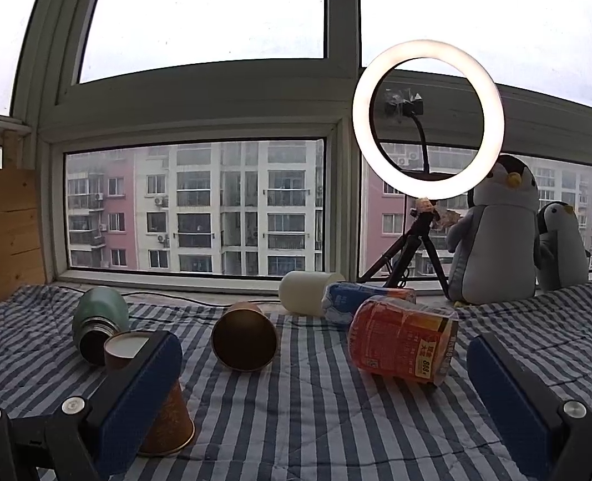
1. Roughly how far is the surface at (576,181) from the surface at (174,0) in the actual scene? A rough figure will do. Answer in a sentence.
In the real scene, the surface at (576,181) and the surface at (174,0) are separated by 110 cm, point to point.
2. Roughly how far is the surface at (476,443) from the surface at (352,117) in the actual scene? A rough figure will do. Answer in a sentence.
In the real scene, the surface at (476,443) and the surface at (352,117) are separated by 52 cm, point to point.
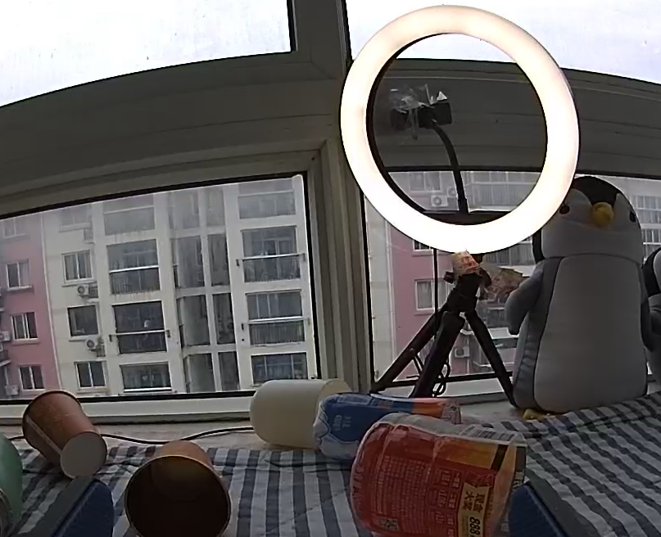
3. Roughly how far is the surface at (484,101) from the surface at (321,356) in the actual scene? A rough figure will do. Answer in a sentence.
In the real scene, the surface at (484,101) and the surface at (321,356) are separated by 39 cm, point to point.
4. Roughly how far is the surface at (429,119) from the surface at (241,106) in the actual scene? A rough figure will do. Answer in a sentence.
In the real scene, the surface at (429,119) and the surface at (241,106) are separated by 22 cm, point to point.
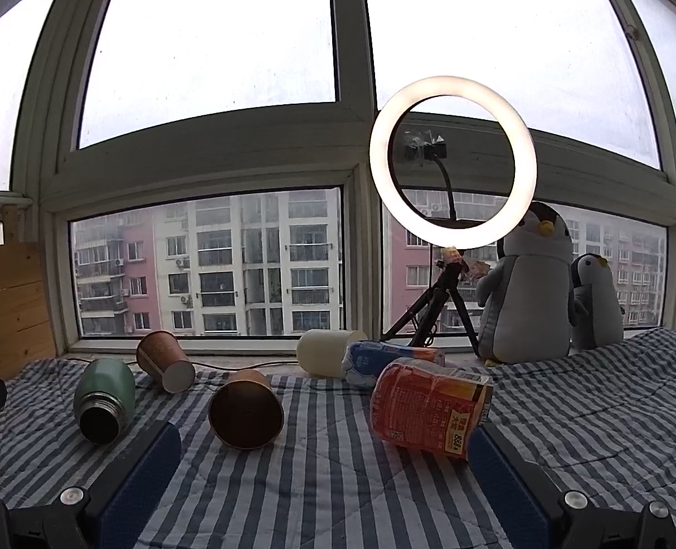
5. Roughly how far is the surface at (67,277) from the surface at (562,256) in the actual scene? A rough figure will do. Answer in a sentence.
In the real scene, the surface at (67,277) and the surface at (562,256) are separated by 104 cm, point to point.
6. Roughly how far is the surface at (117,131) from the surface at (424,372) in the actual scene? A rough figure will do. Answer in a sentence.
In the real scene, the surface at (117,131) and the surface at (424,372) are separated by 75 cm, point to point.
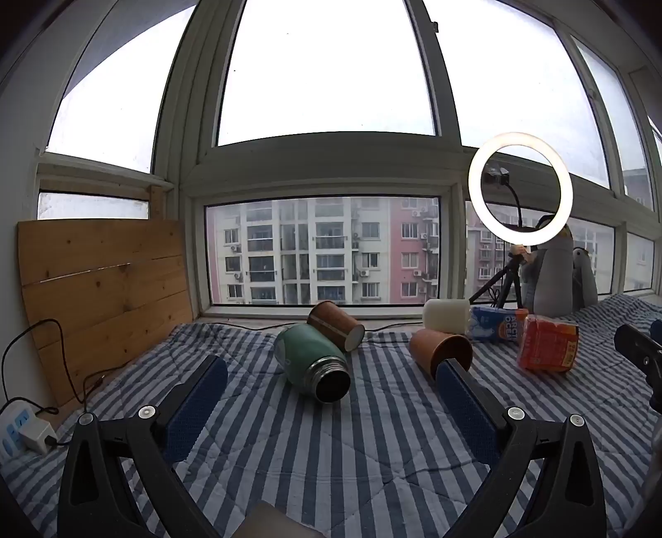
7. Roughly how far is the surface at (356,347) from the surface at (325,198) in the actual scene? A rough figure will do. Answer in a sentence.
In the real scene, the surface at (356,347) and the surface at (325,198) are separated by 38 cm, point to point.
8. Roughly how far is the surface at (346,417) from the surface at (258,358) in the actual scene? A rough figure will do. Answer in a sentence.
In the real scene, the surface at (346,417) and the surface at (258,358) are separated by 20 cm, point to point.
